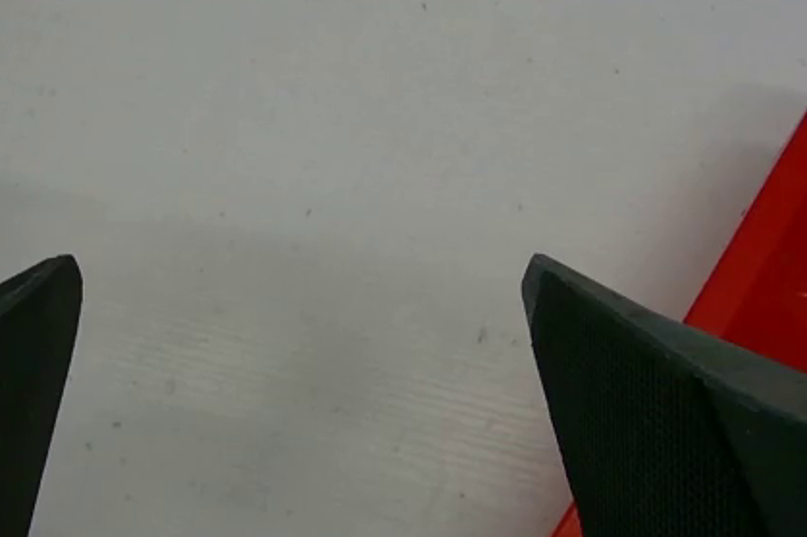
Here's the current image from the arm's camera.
- hand lateral shift for the red tray seen at (802, 291) (meters; positive means right): 0.215
- tool tip to the red tray seen at (802, 291) along axis (meters): 0.084
